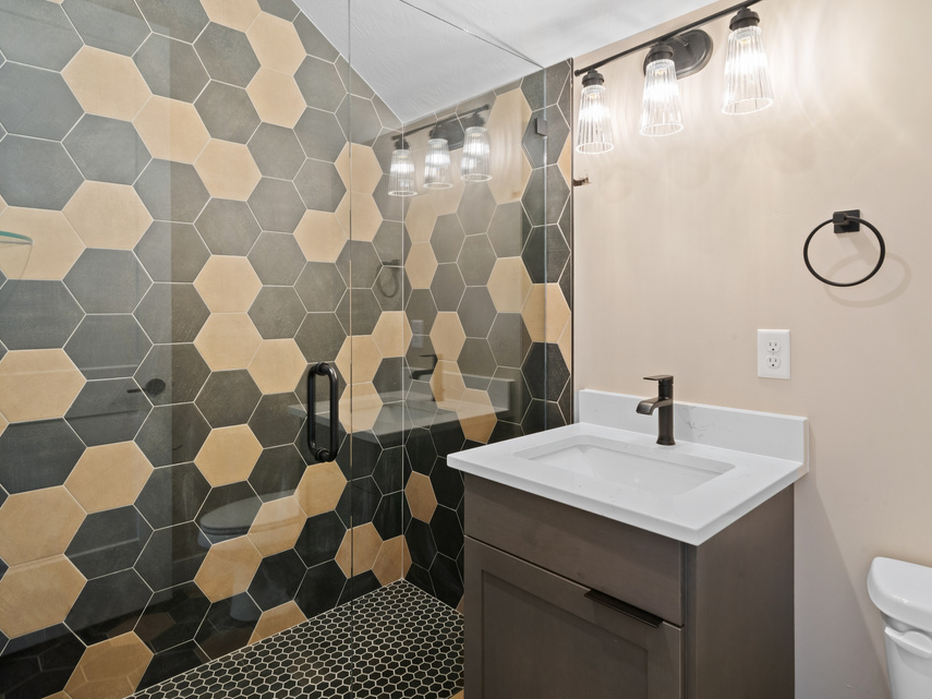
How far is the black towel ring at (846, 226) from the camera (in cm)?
129.6
